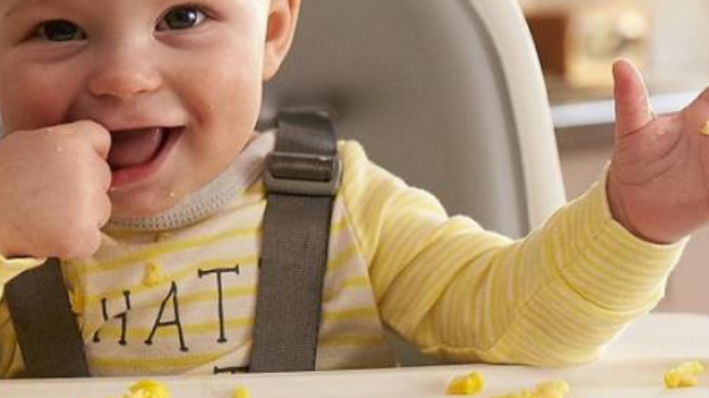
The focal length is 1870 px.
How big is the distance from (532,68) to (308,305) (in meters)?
0.29

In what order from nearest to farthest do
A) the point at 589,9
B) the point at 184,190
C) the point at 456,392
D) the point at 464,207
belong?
the point at 456,392, the point at 184,190, the point at 464,207, the point at 589,9

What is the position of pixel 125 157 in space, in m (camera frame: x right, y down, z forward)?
(-0.12, -0.02, 1.01)

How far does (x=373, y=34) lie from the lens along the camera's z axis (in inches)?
53.0

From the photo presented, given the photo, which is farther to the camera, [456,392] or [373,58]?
[373,58]

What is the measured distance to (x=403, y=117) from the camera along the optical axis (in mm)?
1333

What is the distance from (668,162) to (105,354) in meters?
0.39

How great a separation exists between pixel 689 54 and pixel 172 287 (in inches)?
127

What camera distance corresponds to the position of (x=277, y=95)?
1343mm

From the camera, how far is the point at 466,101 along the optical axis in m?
1.31

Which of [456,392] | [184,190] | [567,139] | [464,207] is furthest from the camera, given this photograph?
[567,139]

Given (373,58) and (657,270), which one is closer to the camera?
(657,270)

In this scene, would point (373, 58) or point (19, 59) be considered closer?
point (19, 59)

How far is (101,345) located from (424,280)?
0.20m

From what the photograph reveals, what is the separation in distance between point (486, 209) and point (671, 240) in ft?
1.16

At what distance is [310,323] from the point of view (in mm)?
1120

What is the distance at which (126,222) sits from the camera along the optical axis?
1147 mm

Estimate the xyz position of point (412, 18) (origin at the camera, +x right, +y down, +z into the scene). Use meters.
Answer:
(0.04, -0.13, 1.34)

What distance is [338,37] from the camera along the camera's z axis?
1.35 m

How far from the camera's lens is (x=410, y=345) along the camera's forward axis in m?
1.20

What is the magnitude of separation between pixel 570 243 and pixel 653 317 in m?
0.10

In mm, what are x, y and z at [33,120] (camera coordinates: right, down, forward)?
(-172, -42, 991)

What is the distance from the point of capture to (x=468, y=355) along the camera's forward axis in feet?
3.55
